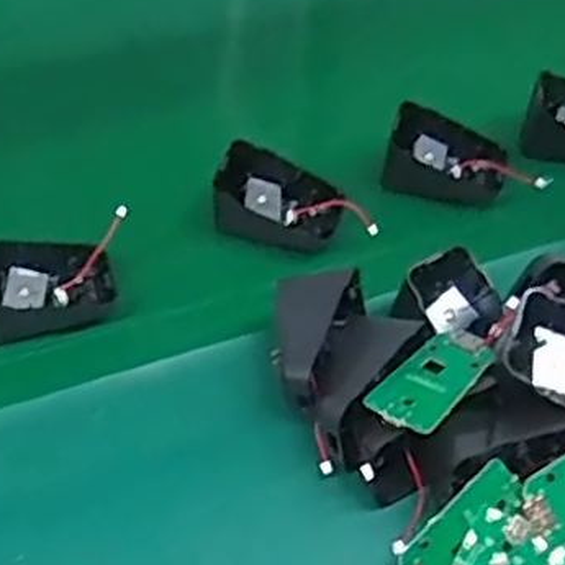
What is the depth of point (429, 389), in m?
0.393
